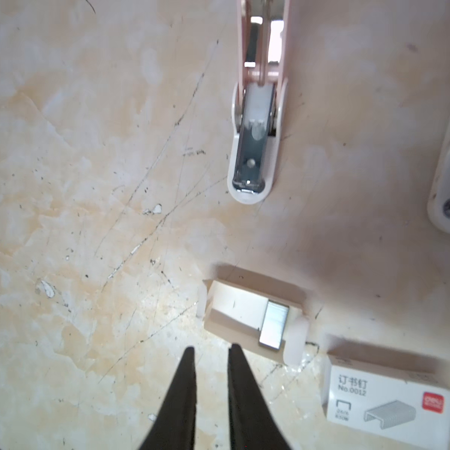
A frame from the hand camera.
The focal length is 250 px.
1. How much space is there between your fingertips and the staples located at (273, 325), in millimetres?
67
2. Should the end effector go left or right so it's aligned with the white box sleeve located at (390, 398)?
right
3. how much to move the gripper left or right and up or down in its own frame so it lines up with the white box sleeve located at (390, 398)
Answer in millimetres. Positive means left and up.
(-93, -46)
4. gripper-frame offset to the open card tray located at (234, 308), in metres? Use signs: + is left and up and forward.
(-0.017, -0.028, 0.055)
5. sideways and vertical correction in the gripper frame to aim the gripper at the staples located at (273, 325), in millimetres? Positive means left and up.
(-39, -31)
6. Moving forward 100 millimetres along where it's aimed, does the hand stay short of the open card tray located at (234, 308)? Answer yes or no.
no
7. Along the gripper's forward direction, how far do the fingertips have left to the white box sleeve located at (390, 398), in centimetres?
1.3
